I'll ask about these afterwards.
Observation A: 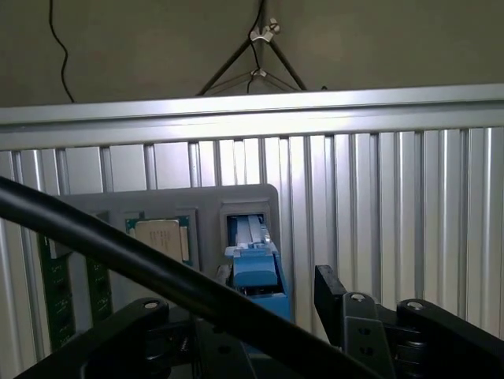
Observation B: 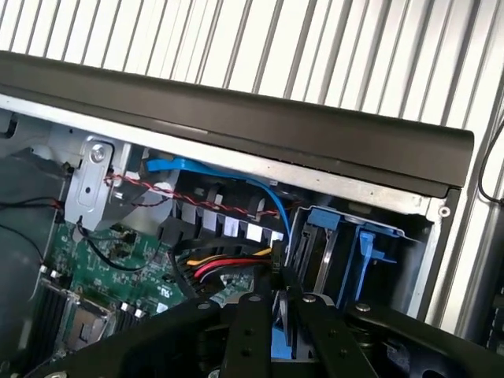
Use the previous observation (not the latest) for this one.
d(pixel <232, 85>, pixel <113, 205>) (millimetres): 826
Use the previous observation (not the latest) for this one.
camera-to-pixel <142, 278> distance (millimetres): 63
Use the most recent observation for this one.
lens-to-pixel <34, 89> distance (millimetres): 238
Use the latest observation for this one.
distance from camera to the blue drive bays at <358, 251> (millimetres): 203
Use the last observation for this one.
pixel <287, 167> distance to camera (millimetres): 172
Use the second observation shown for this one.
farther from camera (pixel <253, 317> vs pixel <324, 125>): pixel <324, 125>
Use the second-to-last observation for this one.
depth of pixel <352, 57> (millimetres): 1086
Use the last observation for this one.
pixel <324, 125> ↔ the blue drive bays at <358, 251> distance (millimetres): 89
